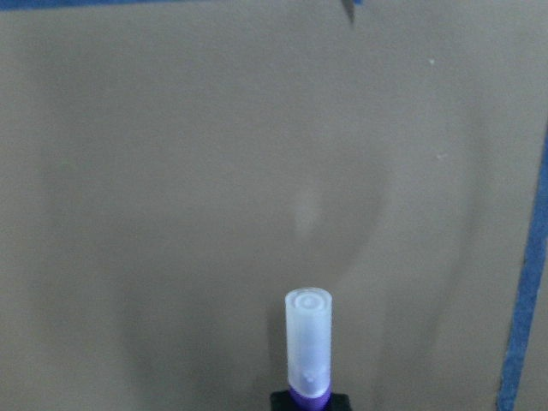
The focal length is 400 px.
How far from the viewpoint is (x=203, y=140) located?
159 millimetres

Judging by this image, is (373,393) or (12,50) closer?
(12,50)

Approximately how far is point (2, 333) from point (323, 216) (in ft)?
0.532

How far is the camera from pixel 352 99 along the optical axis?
0.154 metres

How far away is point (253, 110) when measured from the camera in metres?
0.155

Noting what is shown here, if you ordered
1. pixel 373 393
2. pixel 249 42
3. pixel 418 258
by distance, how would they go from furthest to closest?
pixel 373 393 → pixel 418 258 → pixel 249 42

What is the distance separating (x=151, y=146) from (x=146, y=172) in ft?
0.036

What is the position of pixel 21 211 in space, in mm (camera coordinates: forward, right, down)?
(169, -108, 3)

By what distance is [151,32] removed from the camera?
0.146 metres

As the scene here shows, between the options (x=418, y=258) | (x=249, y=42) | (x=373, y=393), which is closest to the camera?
(x=249, y=42)

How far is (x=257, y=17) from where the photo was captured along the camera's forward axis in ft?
0.473

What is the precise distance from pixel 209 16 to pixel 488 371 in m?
0.205

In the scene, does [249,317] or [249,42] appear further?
[249,317]

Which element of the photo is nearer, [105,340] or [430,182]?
[430,182]

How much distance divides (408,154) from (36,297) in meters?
0.177

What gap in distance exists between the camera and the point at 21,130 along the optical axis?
0.516ft

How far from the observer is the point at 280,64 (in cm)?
15.0

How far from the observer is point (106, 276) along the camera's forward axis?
179 millimetres

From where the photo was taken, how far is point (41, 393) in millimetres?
198

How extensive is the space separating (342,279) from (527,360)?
4.04 inches

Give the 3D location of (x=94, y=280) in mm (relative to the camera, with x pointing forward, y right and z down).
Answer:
(179, -82, 35)

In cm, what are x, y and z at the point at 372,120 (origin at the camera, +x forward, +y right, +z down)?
(15.6, 3.9, -3.3)

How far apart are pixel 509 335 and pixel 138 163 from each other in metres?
0.187
